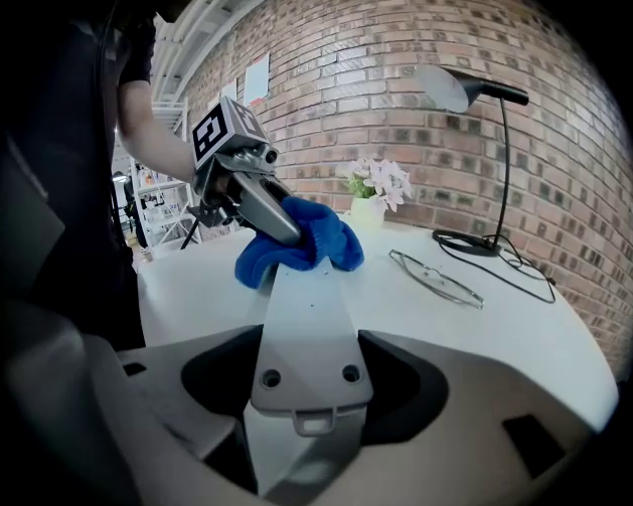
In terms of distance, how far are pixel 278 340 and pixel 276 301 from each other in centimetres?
3.1

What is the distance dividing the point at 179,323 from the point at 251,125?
230 mm

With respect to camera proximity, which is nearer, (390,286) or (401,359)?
(401,359)

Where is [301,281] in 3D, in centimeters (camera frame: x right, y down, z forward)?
(-1.2, 2.3, 12.4)

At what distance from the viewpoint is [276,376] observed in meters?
0.07

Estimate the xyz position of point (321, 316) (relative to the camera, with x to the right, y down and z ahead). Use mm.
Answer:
(4, 44, 101)

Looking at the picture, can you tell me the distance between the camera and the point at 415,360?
0.183 feet

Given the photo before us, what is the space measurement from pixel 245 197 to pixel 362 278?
0.545 ft

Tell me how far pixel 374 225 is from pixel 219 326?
1.347ft

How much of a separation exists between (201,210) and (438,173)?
587mm

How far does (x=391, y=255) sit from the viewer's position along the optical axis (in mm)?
251

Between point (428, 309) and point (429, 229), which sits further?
point (429, 229)

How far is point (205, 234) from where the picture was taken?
1.46 metres

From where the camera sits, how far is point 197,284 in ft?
0.53

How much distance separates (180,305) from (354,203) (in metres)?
0.45

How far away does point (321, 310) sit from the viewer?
104 millimetres

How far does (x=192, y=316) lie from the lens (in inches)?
4.62

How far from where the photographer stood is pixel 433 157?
34.7cm

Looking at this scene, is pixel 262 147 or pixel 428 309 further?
pixel 262 147

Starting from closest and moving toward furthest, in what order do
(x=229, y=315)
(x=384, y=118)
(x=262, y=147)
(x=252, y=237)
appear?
(x=229, y=315) → (x=262, y=147) → (x=252, y=237) → (x=384, y=118)

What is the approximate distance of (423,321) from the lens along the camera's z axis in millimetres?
122

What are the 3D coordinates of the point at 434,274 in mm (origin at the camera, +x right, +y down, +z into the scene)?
(173, 31, 191)

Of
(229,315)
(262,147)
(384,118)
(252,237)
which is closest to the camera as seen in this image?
(229,315)
